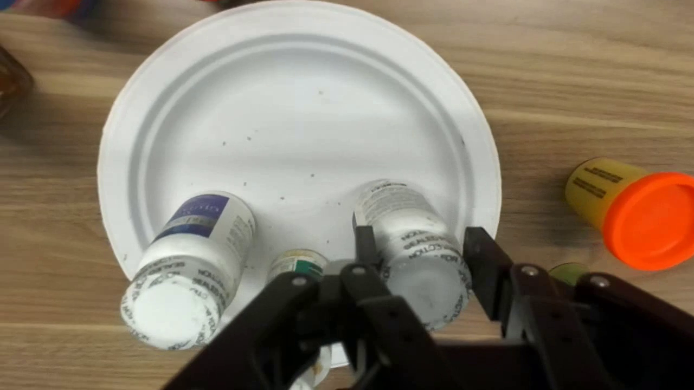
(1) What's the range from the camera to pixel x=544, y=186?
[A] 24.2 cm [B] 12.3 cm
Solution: A
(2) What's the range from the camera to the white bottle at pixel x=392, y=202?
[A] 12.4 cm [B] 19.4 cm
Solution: B
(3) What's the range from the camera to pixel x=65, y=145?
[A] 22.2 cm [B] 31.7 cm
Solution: A
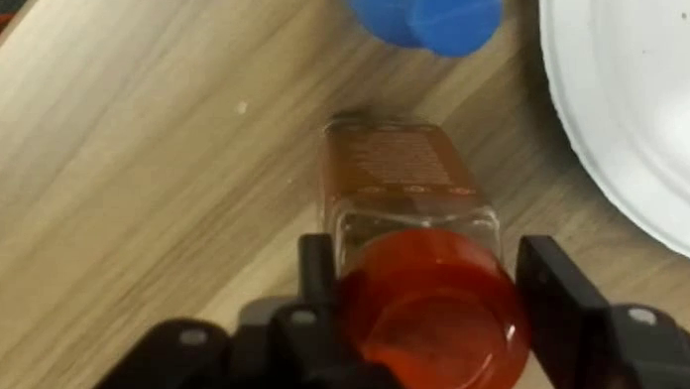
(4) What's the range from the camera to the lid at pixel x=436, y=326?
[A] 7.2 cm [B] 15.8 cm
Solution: B
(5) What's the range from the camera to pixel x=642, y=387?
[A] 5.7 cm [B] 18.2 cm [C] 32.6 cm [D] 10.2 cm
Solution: D
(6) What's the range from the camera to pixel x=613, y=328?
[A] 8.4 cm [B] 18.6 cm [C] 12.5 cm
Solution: C
